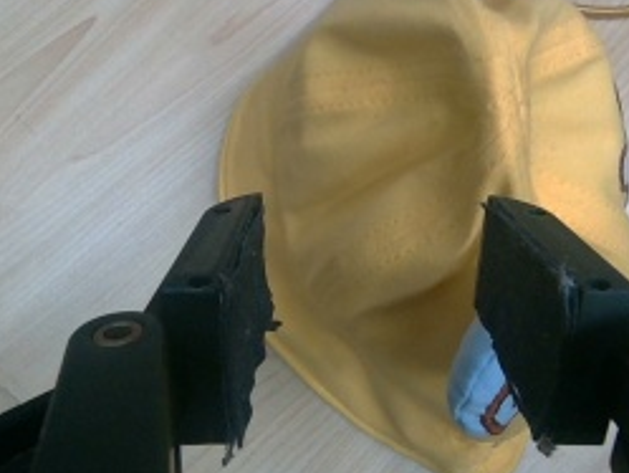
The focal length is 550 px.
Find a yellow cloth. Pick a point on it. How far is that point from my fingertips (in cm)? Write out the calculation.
Where the fingertips would meet: pixel (370, 259), depth: about 11.4 cm
Yellow cloth: pixel (435, 104), depth: about 16.2 cm
Forward = object depth - fingertip depth = 16.2 - 11.4 = 4.8 cm
Right of the fingertips: about 2.4 cm
Down from the fingertips: about -4.2 cm
Distance = sqrt(forward^2 + right^2 + down^2) = sqrt(4.8^2 + 2.4^2 + (-4.2)^2) = 6.8 cm
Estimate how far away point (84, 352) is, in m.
0.067
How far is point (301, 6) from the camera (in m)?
0.282
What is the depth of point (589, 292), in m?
0.072
